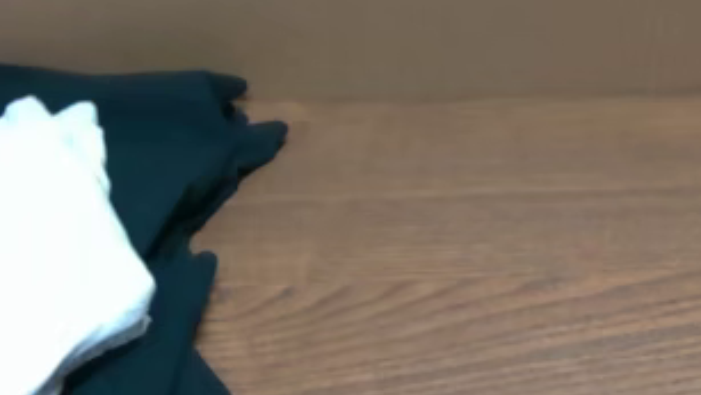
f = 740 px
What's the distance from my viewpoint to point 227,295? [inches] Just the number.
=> 16.0
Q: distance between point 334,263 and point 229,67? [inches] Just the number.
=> 9.8
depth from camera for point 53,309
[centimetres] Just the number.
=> 32.9
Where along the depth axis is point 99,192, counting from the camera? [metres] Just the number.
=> 0.409
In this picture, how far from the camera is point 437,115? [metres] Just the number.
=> 0.593
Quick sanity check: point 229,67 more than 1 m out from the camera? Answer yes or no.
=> no
